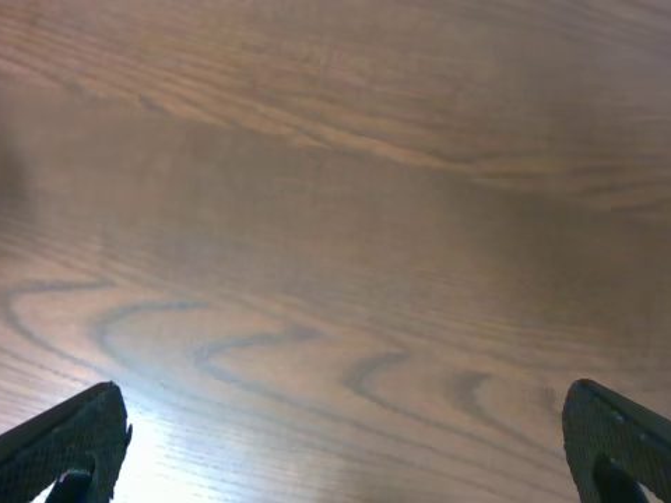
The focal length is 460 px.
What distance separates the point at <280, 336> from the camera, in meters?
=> 0.410
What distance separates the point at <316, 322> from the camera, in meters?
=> 0.413
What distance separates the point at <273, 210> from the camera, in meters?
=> 0.439
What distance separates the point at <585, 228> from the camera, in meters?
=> 0.436
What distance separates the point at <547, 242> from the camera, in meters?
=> 0.433
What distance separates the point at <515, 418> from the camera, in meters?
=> 0.393
